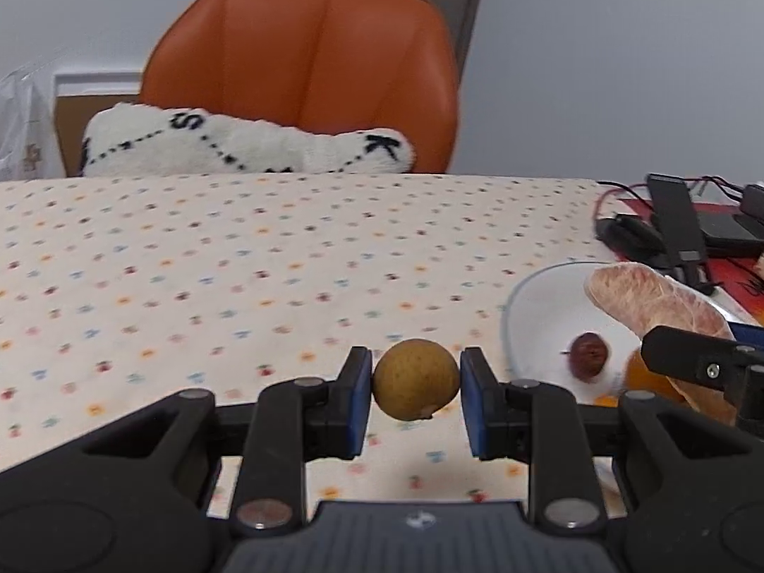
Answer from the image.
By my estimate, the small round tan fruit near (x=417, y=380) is 6 in from the camera.
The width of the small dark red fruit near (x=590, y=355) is 1 in.
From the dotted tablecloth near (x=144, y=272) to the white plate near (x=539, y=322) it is 10 in.
